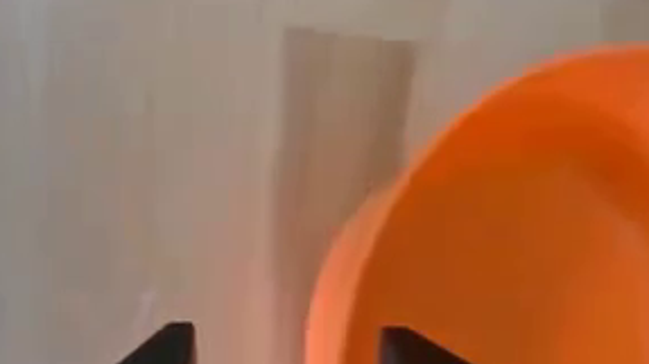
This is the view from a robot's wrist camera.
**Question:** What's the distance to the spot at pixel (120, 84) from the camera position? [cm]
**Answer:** ~14cm

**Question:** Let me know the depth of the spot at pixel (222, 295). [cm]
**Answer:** ~14cm

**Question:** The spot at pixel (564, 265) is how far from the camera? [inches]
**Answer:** ~7in

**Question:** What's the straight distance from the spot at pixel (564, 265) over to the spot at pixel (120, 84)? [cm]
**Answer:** ~10cm

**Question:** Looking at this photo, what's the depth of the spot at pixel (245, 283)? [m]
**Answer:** ~0.15m

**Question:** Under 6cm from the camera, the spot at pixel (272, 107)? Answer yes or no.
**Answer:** no

